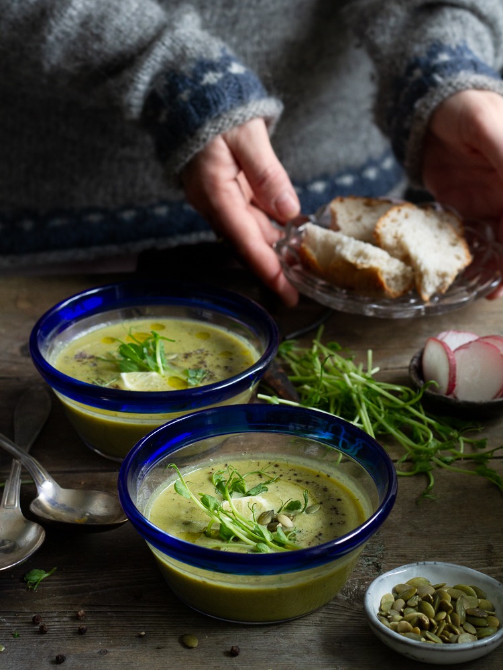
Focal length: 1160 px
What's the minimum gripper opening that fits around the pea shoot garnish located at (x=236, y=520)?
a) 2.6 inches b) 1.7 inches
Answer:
b
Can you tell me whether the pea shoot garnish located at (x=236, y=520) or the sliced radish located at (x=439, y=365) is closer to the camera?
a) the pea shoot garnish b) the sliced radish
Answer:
a
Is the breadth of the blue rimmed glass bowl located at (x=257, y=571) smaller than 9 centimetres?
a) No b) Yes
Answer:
a
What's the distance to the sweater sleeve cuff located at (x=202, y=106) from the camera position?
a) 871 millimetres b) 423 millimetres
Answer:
a
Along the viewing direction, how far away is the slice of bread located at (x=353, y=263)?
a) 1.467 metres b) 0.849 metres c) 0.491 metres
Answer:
b
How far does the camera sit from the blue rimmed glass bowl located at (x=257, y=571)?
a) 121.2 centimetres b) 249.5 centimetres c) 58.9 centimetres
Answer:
c
